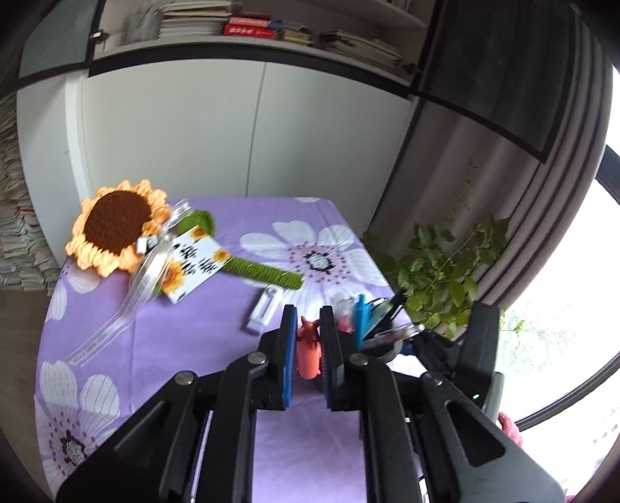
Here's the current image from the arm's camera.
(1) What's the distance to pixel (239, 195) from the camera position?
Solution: Pixel (239, 195) is at a depth of 71.5 cm.
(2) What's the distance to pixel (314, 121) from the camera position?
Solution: Pixel (314, 121) is at a depth of 62.4 cm.
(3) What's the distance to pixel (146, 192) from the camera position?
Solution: Pixel (146, 192) is at a depth of 34.7 cm.
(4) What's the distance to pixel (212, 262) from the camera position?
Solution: Pixel (212, 262) is at a depth of 31.2 cm.
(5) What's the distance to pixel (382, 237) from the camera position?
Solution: Pixel (382, 237) is at a depth of 102.5 cm.
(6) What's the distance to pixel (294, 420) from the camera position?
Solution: Pixel (294, 420) is at a depth of 21.0 cm.
